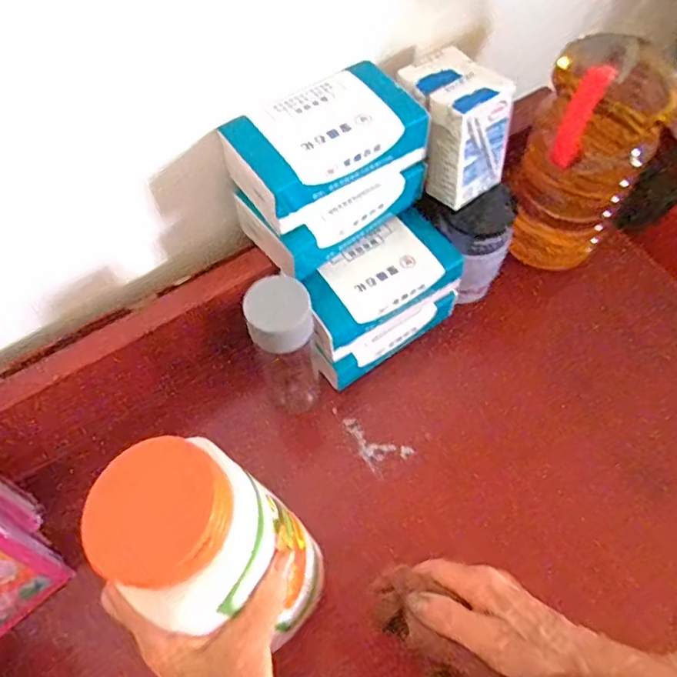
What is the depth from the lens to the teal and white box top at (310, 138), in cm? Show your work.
Opposite edges: (237, 188), (410, 95)
True span parallel to the image plane ~ 16.9 cm
Apparent span = sqrt((410 - 237)**2 + (188 - 95)**2) = 196 px
Focal length ~ 580 px
Depth = focal length * true span / apparent span = 580 * 16.9 / 196 = 50.0 cm
